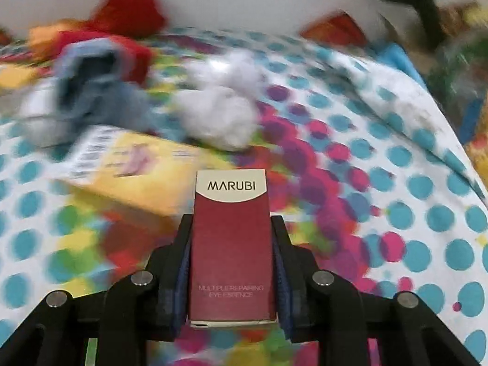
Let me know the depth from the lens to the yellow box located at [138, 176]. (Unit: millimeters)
165 mm

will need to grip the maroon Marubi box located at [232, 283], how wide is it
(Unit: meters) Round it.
0.03 m

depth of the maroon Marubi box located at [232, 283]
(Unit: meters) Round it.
0.08 m

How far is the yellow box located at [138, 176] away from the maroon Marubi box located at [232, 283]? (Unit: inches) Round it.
4 in

